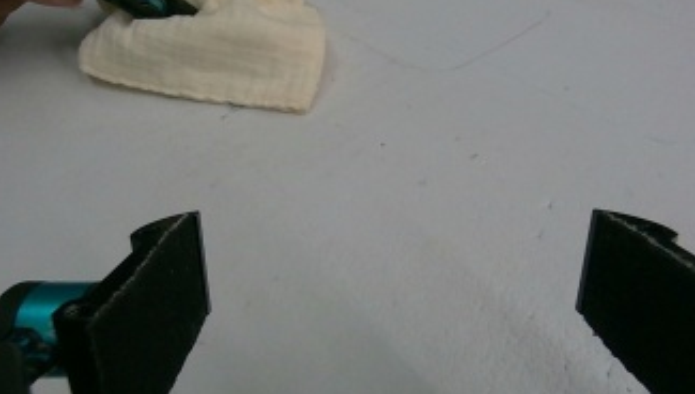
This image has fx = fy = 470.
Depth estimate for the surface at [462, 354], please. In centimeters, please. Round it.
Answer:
15
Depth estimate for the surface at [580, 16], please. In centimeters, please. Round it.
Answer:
33
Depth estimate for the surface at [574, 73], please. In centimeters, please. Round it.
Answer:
28
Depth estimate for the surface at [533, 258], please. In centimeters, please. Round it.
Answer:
18
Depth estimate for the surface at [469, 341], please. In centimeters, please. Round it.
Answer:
15
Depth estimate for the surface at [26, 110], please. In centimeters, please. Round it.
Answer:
25
